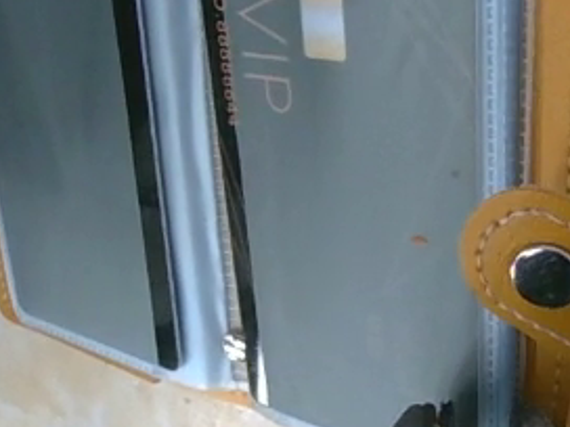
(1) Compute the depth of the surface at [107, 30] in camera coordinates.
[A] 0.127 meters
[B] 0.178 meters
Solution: [B]
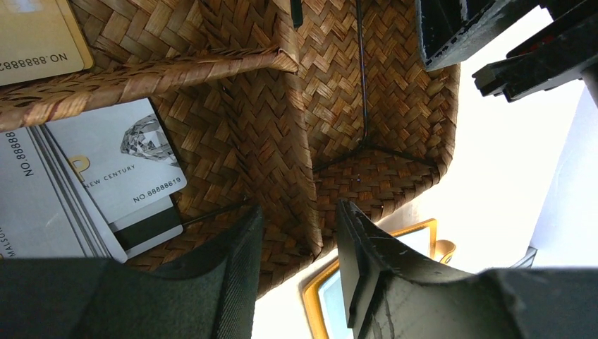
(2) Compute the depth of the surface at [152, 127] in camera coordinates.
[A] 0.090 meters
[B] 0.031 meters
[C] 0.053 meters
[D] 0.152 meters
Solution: [D]
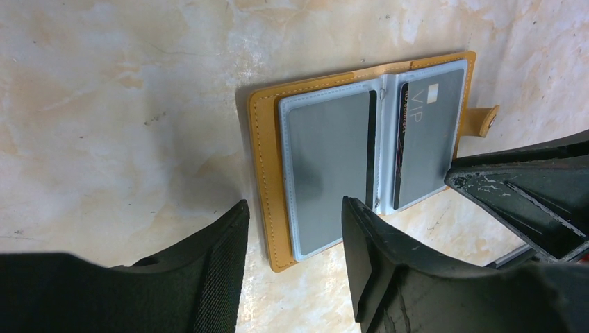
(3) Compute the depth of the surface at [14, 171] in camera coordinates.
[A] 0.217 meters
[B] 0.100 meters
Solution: [B]
